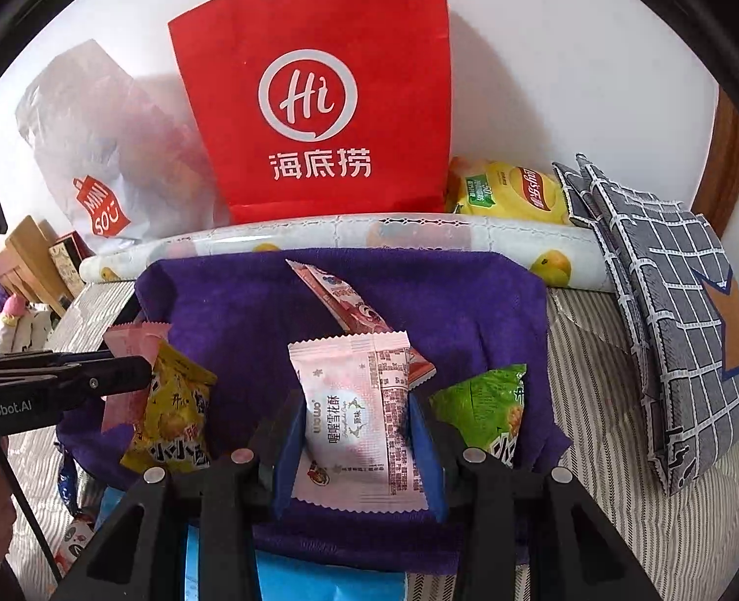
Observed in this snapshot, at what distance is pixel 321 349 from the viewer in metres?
0.126

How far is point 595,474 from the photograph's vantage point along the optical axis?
0.424 feet

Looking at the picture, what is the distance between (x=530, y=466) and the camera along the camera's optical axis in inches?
4.41

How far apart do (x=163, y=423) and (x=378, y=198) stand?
238mm

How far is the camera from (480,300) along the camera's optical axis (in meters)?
0.215

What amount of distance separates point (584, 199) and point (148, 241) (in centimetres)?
48.5

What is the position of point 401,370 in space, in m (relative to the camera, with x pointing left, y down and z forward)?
(-0.013, 0.028, 0.121)

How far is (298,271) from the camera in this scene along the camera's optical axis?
21.1 cm

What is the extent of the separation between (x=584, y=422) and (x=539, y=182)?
0.257 metres

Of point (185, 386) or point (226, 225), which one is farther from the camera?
point (226, 225)

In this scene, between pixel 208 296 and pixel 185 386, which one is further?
pixel 208 296

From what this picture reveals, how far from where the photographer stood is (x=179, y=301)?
256 mm

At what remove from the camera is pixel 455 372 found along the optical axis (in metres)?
0.186

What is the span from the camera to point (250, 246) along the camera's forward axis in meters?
0.248

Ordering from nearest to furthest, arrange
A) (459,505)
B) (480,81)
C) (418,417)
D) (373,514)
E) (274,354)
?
1. (459,505)
2. (418,417)
3. (373,514)
4. (274,354)
5. (480,81)

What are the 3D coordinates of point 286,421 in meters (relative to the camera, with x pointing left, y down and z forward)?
(0.028, 0.041, 0.094)

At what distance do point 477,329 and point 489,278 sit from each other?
4.2 cm

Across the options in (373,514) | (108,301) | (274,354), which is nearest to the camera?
(373,514)

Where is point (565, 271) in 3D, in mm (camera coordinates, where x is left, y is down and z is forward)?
(-169, -27, 222)

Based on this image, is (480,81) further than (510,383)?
Yes

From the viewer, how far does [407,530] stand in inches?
4.72

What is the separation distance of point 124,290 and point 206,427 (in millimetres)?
259

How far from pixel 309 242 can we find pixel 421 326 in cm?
11.2
